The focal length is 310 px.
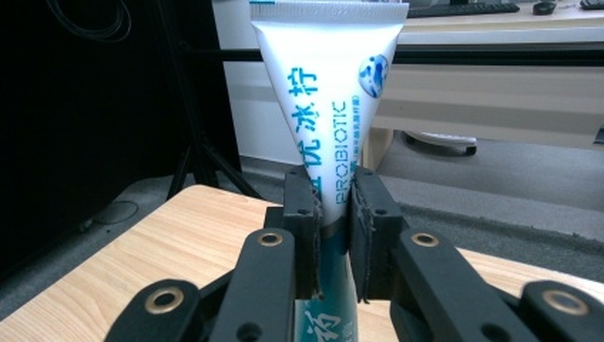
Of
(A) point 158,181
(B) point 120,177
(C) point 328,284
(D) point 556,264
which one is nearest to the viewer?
(C) point 328,284

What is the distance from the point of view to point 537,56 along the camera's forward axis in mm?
746

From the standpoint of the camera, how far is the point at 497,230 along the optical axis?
48.42 inches

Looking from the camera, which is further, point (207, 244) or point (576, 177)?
point (576, 177)

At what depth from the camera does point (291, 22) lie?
0.080m

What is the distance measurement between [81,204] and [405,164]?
1.571 meters

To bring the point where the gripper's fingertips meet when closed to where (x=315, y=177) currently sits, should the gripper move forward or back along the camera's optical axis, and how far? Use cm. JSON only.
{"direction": "back", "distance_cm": 2.1}

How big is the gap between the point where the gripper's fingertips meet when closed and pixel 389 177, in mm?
1572

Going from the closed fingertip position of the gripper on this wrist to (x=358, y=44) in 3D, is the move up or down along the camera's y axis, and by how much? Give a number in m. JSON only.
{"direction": "up", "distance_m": 0.042}

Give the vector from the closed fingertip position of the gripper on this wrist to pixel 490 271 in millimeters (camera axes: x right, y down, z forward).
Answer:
(201, 102, 227)

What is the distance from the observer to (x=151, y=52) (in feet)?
4.356

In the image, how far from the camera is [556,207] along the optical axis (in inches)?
51.30

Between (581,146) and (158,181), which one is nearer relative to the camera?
(581,146)

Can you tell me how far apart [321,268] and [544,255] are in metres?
1.363

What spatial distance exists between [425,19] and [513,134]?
0.563m

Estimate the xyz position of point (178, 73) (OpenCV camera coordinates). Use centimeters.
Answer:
(-50.0, -40.4, 126.4)

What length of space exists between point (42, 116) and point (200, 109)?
1.826ft

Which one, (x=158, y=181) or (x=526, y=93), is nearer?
(x=526, y=93)

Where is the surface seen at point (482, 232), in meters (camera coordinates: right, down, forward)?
(0.725, 0.245, 1.228)

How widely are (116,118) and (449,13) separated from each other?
143.7 centimetres

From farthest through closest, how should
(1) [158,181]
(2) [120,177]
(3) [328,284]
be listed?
(1) [158,181] → (2) [120,177] → (3) [328,284]

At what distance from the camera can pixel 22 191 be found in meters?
1.099

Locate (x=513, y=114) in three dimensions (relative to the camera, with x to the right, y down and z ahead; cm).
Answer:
(78.0, -20.9, 112.5)

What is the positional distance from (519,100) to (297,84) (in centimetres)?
129.7

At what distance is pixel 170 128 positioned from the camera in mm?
1514

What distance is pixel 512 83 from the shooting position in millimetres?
1077

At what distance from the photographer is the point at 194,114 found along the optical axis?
1374 millimetres
